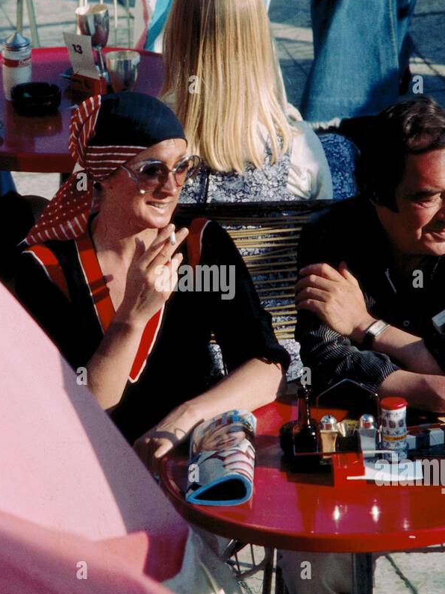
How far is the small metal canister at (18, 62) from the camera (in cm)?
503.1
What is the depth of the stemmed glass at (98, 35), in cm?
527.3
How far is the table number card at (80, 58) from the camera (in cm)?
499.6
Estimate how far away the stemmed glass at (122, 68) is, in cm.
502.7
